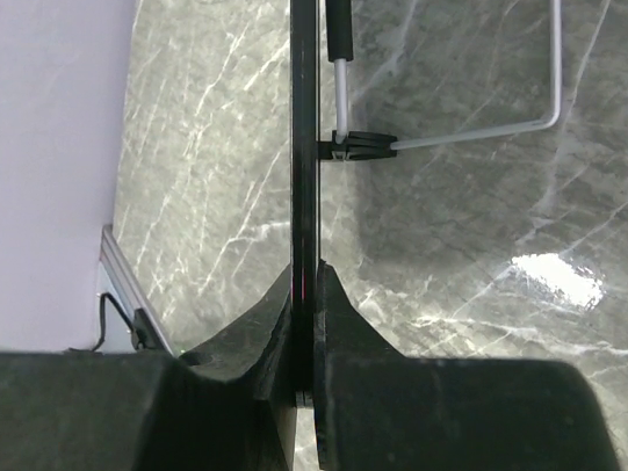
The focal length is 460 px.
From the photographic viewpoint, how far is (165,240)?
600mm

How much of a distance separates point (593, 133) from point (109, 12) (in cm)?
63.2

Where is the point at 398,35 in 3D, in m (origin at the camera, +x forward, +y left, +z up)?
(0.274, -0.052, 0.124)

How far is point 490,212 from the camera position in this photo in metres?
0.242

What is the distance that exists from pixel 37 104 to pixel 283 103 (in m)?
0.448

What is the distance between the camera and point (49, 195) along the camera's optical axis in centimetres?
71.5

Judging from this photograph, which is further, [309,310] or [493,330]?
[493,330]

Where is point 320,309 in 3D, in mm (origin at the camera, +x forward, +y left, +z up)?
(106, -2, -17)

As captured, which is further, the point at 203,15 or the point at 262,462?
the point at 203,15

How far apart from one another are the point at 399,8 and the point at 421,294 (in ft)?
0.579

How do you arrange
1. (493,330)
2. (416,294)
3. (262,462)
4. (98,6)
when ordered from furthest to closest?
(98,6) → (416,294) → (493,330) → (262,462)

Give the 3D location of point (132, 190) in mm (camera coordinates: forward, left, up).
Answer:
(680, 268, 66)

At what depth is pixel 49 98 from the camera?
0.634m

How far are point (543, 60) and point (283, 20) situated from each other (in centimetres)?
21.9

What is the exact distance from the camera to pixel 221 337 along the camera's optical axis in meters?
0.088

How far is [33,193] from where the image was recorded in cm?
69.9

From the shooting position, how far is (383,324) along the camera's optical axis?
31.3 centimetres

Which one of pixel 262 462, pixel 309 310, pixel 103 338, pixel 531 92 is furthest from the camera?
pixel 103 338

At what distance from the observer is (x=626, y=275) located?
0.196 metres

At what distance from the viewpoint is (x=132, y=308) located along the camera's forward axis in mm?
712

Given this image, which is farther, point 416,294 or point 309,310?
point 416,294

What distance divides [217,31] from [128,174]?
1.067ft

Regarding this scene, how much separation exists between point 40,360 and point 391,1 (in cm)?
29.4
